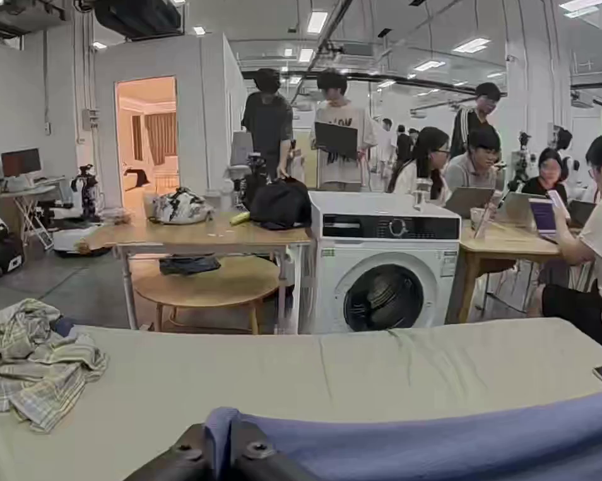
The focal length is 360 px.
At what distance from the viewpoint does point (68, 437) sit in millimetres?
494

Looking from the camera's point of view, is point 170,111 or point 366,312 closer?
point 366,312

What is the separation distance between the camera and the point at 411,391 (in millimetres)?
755

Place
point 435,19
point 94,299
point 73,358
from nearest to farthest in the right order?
point 73,358 < point 94,299 < point 435,19

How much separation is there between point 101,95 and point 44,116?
43.68 inches

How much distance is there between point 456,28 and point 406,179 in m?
7.077

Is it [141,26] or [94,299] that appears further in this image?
[141,26]

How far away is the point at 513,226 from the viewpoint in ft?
5.829

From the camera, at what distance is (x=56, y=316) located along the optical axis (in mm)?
779

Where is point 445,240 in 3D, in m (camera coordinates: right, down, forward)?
(0.581, -0.007, 1.385)

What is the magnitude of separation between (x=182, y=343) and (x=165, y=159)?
608.4 centimetres

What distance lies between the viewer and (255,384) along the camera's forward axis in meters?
0.751

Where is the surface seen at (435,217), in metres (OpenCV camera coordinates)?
(0.528, -0.093, 1.367)

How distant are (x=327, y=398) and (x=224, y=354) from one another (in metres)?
0.295

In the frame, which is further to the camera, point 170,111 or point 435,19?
point 435,19

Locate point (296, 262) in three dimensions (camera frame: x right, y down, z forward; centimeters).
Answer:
(-2.0, 9.6, 157.5)

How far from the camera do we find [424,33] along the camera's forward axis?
7493 mm

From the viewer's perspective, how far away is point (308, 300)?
4.903ft

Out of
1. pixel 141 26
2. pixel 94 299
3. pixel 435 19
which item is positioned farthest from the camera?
pixel 435 19

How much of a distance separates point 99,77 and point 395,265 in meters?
6.130

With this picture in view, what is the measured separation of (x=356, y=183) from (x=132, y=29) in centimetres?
451.6

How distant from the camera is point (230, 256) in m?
2.080

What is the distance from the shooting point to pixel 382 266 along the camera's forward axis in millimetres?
1393
